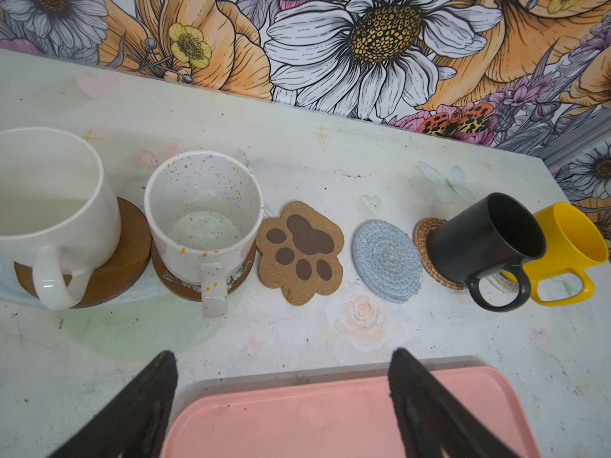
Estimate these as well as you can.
The fingertips would come level with the speckled cup at (205, 212) after a forward move of 20.0cm.
Relative to the end effector, the grey-blue round falls on the right.
For the white cup at (25, 196) versus the yellow cup at (564, 252), the item nearer the tool tip is the white cup.
With respect to the gripper tips, the lateral displacement of the black cup at (485, 239) is 23.4cm to the right.
Projected onto the approach axis, the distance from the fingertips to the grey-blue round comes to 22.5cm.
Counting only the direction the gripper points, the black cup at (485, 239) is ahead of the jaw tips by 19.3cm.
